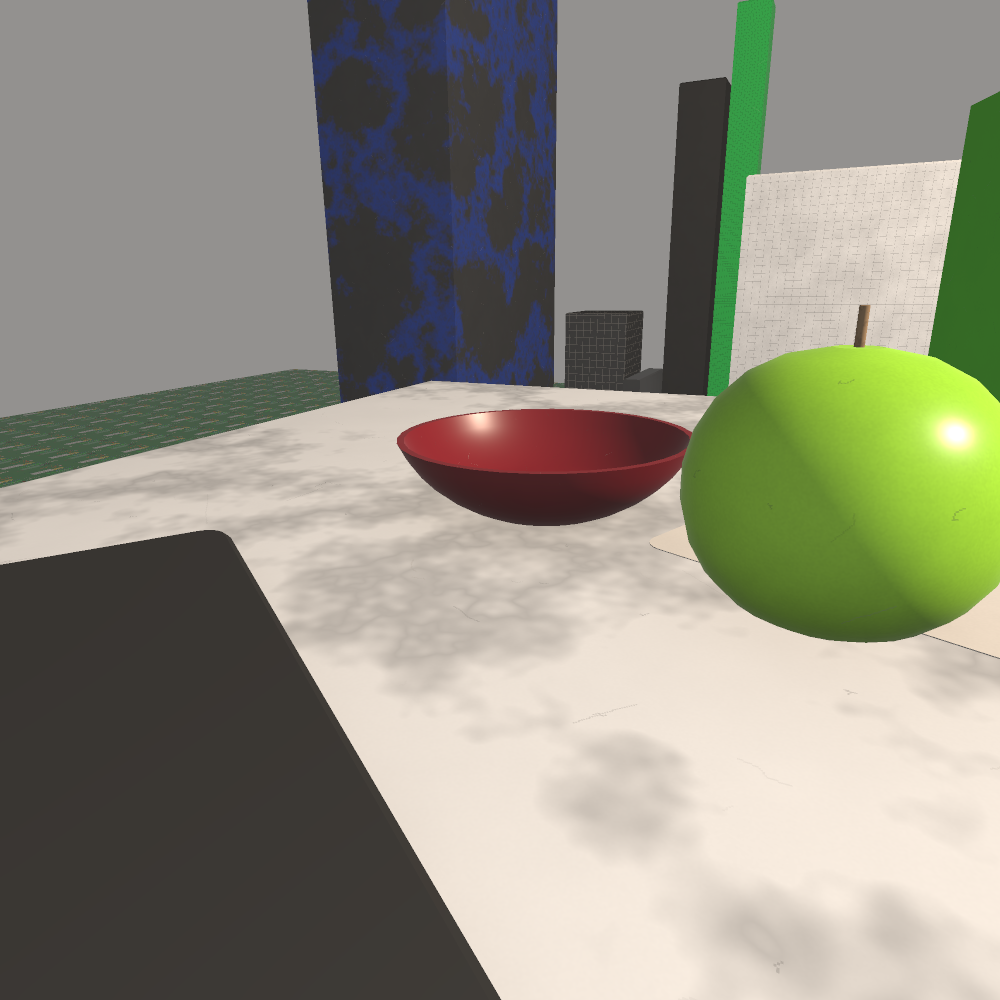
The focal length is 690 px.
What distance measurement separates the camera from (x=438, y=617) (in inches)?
7.94

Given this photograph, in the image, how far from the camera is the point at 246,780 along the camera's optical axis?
119mm

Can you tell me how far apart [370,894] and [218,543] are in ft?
0.52

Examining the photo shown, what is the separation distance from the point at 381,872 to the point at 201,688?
0.07 metres

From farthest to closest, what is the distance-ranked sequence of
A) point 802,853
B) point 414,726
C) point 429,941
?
point 414,726 > point 802,853 > point 429,941

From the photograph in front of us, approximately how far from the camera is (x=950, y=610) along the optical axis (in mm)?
158

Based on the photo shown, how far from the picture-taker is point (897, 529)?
0.15 meters

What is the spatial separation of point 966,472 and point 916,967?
95mm

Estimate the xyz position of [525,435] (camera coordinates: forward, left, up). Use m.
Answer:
(0.347, -0.013, 0.033)

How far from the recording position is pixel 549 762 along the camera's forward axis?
140 millimetres

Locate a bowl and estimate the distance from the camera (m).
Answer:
(545, 452), 0.343 m

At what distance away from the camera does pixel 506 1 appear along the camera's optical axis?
153.1 centimetres

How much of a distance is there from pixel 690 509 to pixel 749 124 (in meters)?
2.49

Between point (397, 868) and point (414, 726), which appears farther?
point (414, 726)

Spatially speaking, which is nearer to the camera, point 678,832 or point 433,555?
point 678,832

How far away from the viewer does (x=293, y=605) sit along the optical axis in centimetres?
21.1

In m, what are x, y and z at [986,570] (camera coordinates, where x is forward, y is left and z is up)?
(0.152, -0.108, -0.016)

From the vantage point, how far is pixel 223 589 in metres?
0.19
